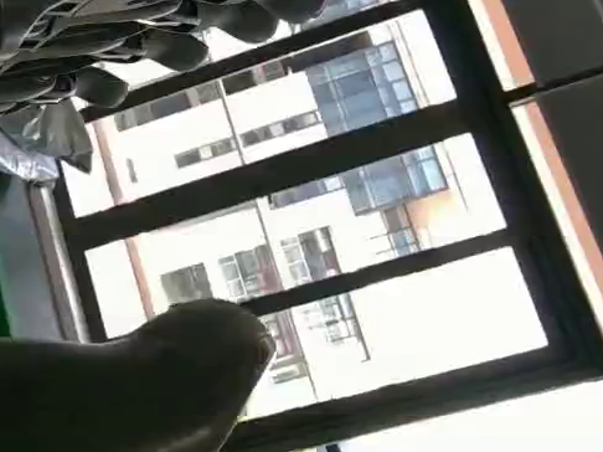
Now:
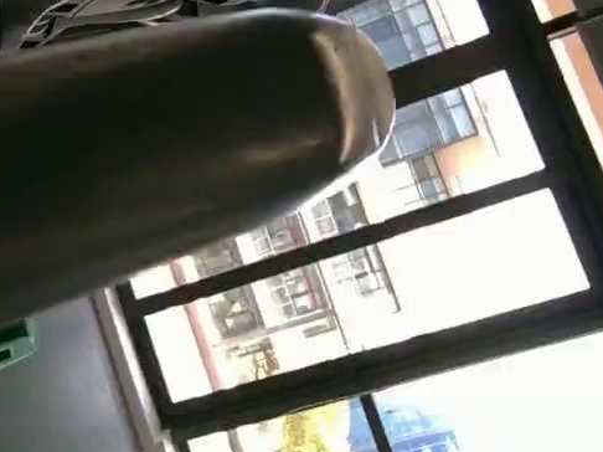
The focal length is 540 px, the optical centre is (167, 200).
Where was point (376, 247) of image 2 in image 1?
[348, 295]
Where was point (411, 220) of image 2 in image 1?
[382, 270]
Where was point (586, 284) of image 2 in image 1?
[544, 341]
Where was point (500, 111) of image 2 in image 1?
[467, 168]
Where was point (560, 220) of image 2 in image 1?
[520, 277]
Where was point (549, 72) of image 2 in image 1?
[511, 136]
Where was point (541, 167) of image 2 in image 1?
[503, 226]
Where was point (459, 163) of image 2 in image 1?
[429, 215]
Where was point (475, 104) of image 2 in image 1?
[446, 159]
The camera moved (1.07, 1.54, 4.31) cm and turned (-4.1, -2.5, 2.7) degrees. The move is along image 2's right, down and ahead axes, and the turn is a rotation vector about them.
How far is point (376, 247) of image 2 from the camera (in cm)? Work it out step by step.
Match in image 1: (348, 295)
Lens distortion: small
With the camera's turn undone = (348, 295) rotated by (4.1, 2.5, -2.7) degrees = (376, 248)
Parallax in y = 248 - 247 = 1 px, too small to triangulate
Depth by eye ~ 252.7 cm
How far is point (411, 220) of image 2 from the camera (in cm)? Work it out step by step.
Match in image 1: (382, 270)
Lens distortion: small
With the camera's turn undone = (382, 270) rotated by (4.1, 2.5, -2.7) degrees = (411, 221)
Parallax in y = 221 - 220 = 1 px, too small to triangulate
Depth by eye ~ 246.8 cm
